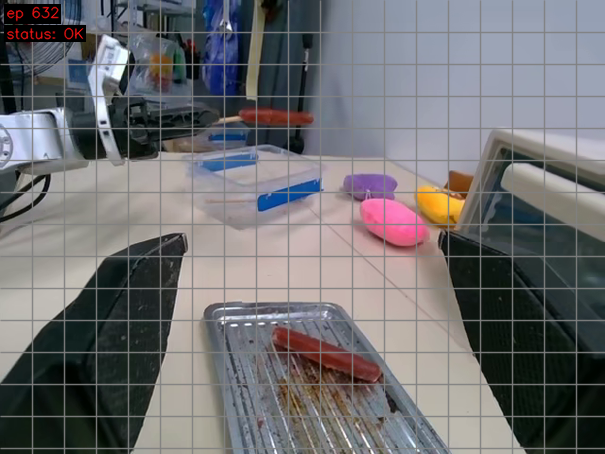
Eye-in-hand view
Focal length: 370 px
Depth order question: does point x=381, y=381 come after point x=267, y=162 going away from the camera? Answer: Nope.
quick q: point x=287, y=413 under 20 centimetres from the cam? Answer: Nope.
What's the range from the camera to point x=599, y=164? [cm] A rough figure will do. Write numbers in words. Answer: Thirty centimetres.
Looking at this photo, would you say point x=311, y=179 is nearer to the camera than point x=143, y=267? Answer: Nope.
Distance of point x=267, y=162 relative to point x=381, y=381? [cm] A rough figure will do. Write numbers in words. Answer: Forty-seven centimetres.
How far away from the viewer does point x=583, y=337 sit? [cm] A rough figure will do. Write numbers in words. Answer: Six centimetres.
